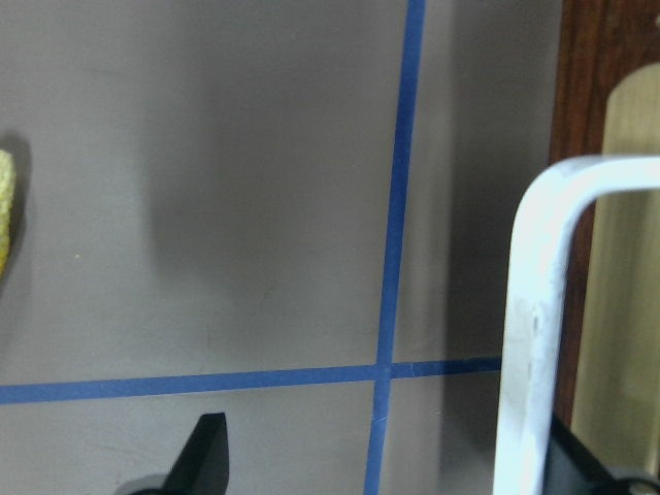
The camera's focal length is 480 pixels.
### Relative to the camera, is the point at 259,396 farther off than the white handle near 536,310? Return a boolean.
true

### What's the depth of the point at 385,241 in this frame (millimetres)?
The depth is 270 millimetres.

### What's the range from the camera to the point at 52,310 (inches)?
The point at 52,310 sits about 9.2 inches away.

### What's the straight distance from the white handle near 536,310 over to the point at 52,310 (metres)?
About 0.218 metres.

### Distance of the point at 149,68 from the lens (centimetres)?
Close to 21.9 centimetres.

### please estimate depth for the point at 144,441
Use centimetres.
About 26.0 centimetres.

